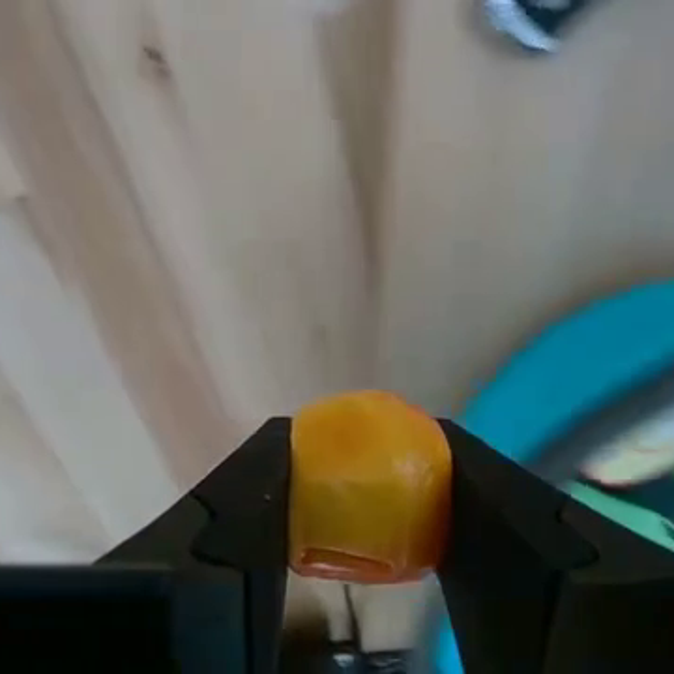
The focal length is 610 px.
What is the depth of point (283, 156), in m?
0.215
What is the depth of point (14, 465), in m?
0.274
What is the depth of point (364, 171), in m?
0.220
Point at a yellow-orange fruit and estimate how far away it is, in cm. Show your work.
Pixel: (369, 465)
Edges: (368, 581), (372, 392)
Apparent size = sqrt((372 - 368)^2 + (581 - 392)^2) = 189 px
Real size: about 2.8 cm
Depth = focal length * real size / apparent size = 610 * 2.8 / 189 = 9.0 cm
